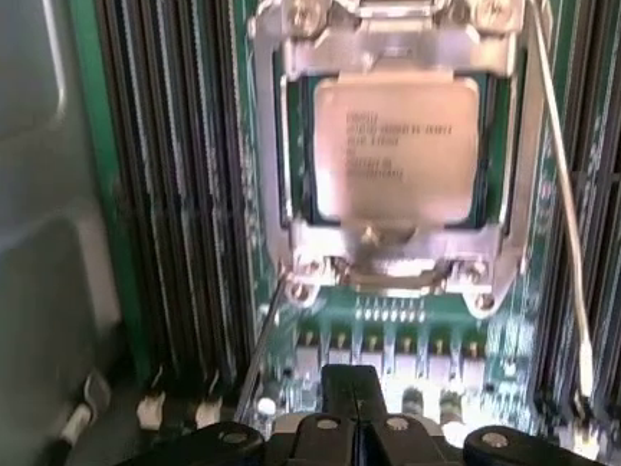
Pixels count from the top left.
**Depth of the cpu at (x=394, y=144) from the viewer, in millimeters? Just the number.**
149

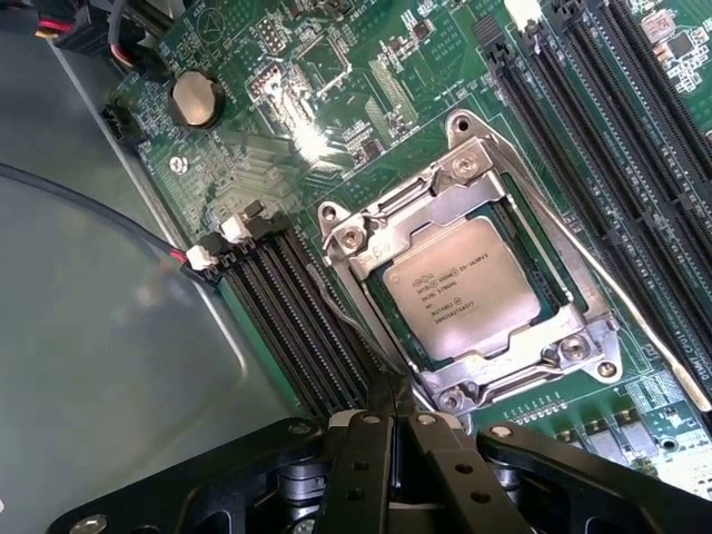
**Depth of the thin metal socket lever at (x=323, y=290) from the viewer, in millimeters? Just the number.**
170

